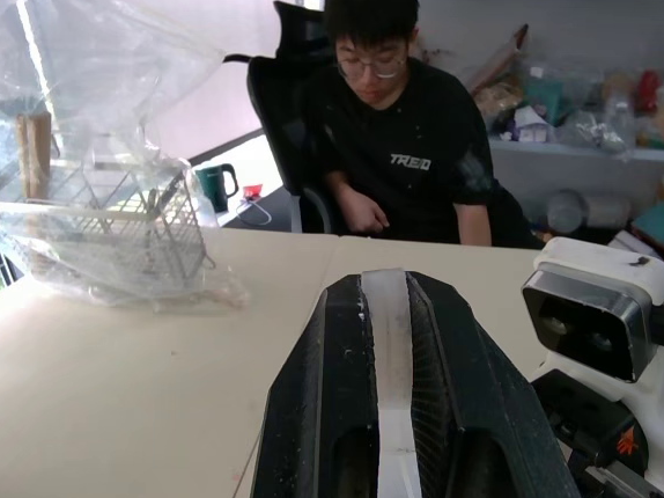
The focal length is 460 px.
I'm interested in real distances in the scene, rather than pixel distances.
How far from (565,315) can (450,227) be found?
92.1cm

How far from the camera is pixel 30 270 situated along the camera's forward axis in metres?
0.513

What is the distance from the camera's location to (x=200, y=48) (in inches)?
16.45

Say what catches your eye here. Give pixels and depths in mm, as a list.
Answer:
- seated person (401, 137): 974 mm

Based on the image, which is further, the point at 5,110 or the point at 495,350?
the point at 5,110

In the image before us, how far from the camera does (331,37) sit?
0.856 meters

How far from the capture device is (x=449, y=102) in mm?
961

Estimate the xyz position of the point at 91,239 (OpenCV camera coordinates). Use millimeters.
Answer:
(-234, -9, 448)

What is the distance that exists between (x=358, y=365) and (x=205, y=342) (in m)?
0.436

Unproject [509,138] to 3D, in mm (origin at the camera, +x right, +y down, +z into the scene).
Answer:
(564, -351, 1447)

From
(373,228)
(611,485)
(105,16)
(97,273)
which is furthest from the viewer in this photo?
(373,228)

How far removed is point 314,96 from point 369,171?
208 millimetres

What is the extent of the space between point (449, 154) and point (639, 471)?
0.863 meters

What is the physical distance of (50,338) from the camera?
1.565 ft

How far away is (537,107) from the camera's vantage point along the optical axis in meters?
1.420

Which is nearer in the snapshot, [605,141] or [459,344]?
[459,344]

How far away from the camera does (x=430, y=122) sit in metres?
0.961

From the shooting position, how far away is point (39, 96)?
39.8 cm
